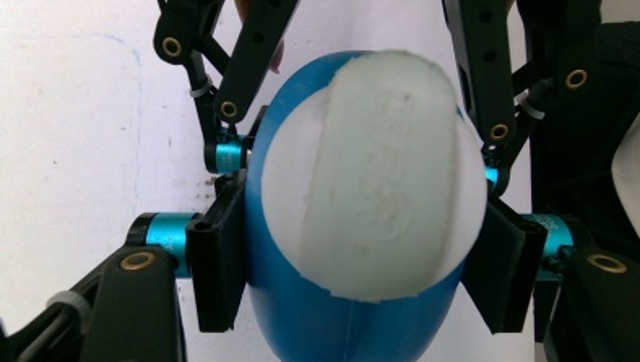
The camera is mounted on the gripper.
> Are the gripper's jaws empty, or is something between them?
Something is between them
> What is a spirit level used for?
It is used to check whether a surface is level or upright.
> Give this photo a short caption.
Blue rounded object between black gripper jaws
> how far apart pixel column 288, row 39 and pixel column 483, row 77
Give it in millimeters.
192mm
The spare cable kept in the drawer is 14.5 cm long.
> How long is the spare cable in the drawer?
The spare cable is 14.5 cm long.
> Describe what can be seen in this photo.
A rounded blue object with a white round area sits between two black gripper jaws with bright blue joints. A pale, soap-like bar with raised lettering lies over the white area. The surface behind is mostly white, with something dark at the right.
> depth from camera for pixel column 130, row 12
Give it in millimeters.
That's 282mm.
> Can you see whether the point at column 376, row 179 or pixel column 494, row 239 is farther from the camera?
Looks like pixel column 494, row 239.
